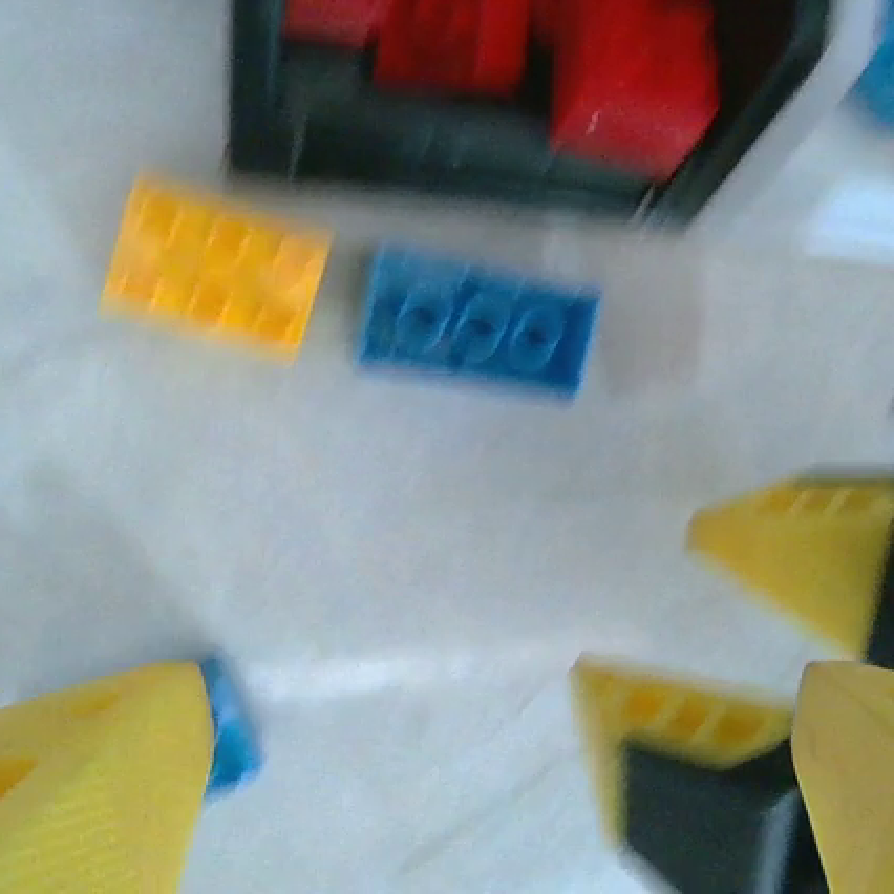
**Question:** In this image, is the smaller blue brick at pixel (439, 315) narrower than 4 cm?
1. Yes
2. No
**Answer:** 1. Yes

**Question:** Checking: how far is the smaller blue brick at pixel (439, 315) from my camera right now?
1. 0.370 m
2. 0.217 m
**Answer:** 2. 0.217 m

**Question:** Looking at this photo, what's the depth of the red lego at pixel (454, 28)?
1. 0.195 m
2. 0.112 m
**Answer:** 1. 0.195 m

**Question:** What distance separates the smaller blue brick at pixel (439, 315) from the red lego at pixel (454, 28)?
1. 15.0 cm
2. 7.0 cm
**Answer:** 2. 7.0 cm

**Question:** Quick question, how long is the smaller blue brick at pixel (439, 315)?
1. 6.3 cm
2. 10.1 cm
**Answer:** 1. 6.3 cm

